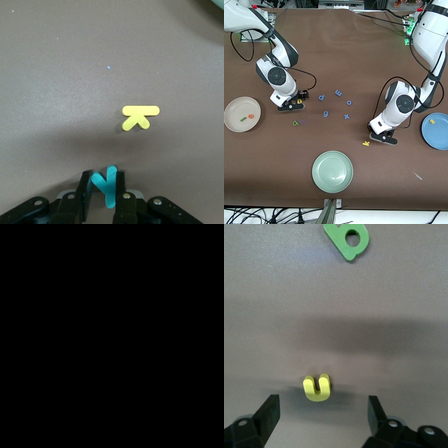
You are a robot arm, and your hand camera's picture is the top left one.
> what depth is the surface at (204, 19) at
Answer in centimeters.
The surface at (204, 19) is at a depth of 18.1cm.
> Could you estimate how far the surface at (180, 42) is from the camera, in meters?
The surface at (180, 42) sits 0.177m from the camera.
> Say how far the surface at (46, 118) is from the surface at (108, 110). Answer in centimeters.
As the crow flies, the surface at (46, 118) to the surface at (108, 110) is 5.4cm.
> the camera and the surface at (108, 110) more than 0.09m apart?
Yes.
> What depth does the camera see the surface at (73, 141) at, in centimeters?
The camera is separated from the surface at (73, 141) by 16.0cm.
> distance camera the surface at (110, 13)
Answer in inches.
From where the picture was taken, the surface at (110, 13) is about 6.7in away.
